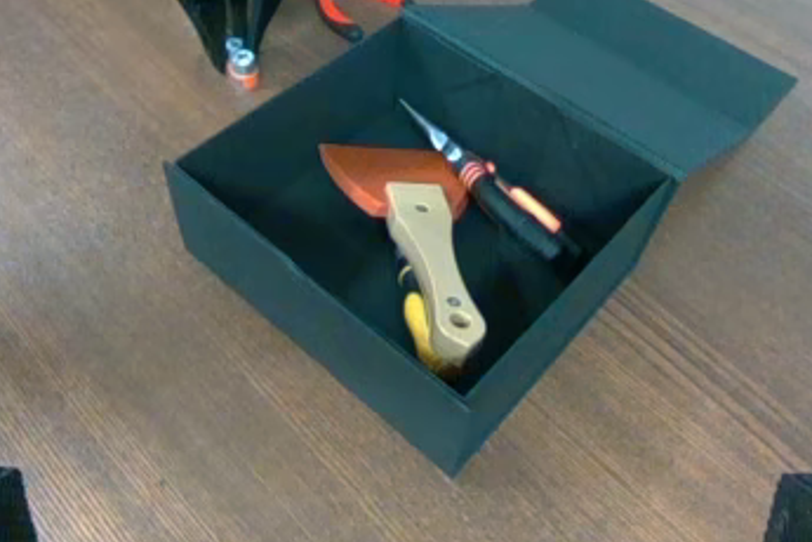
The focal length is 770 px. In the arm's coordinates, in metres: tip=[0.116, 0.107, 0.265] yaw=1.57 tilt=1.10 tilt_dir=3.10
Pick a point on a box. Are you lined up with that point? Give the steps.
Box: pixel (580, 88)
Where the gripper would land if lowered straight down: below the picture
Offset right in the picture: about 0.122 m
Offset up in the picture: about 0.323 m
Picture right, in the arm's axes = (cos(yaw), sin(yaw)) = (cos(1.57), sin(1.57)) = (0.001, 1.000)
Picture up, in the arm's axes = (-sin(yaw), cos(yaw)) = (-1.000, 0.001)
Move = offset right * picture right + offset up * picture up = 0.122 * (0.001, 1.000) + 0.323 * (-1.000, 0.001) = (-0.323, 0.122) m
Target = tip + move = (0.116, 0.107) + (-0.323, 0.122) = (-0.207, 0.229) m
Length of the move = sqrt((-0.323)^2 + 0.122^2) = 0.345 m
Lined up (within 0.02 m)? 0.345 >= 0.02, so no
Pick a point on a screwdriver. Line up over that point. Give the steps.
Screwdriver: pixel (507, 201)
Where the gripper would land if lowered straight down: below the picture
Offset right in the picture: about 0.078 m
Offset up in the picture: about 0.258 m
Picture right, in the arm's axes = (cos(yaw), sin(yaw)) = (cos(1.57), sin(1.57)) = (0.001, 1.000)
Picture up, in the arm's axes = (-sin(yaw), cos(yaw)) = (-1.000, 0.001)
Move = offset right * picture right + offset up * picture up = 0.078 * (0.001, 1.000) + 0.258 * (-1.000, 0.001) = (-0.258, 0.078) m
Target = tip + move = (0.116, 0.107) + (-0.258, 0.078) = (-0.142, 0.185) m
Length of the move = sqrt((-0.258)^2 + 0.078^2) = 0.270 m
Lined up before the move (within 0.02 m)? 0.270 >= 0.02, so no
